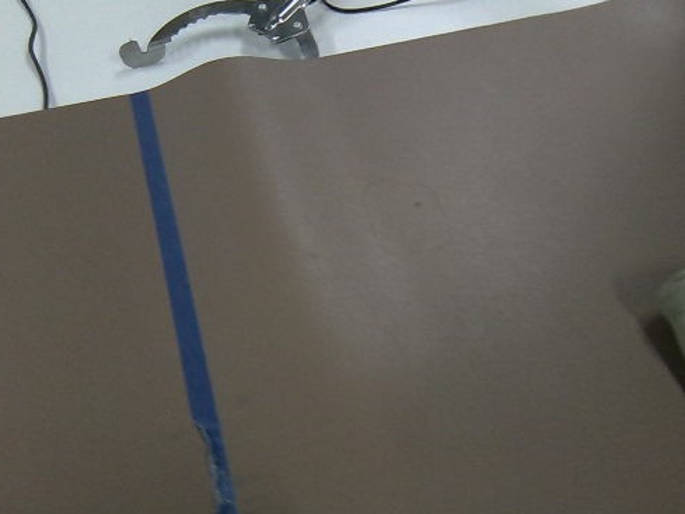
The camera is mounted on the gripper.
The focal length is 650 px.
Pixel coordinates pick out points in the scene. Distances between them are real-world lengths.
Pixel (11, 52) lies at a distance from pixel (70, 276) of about 0.32 metres.
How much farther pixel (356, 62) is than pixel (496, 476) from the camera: 0.13 metres.
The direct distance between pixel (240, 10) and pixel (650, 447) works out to 0.45 metres.
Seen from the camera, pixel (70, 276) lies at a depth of 0.30 metres.
